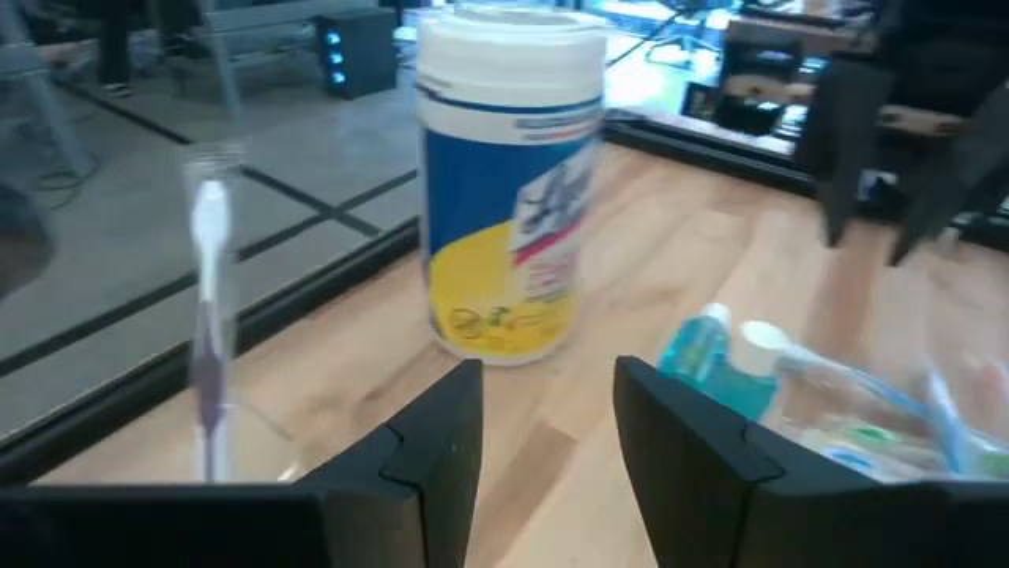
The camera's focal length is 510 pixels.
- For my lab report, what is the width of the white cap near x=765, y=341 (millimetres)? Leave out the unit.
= 20
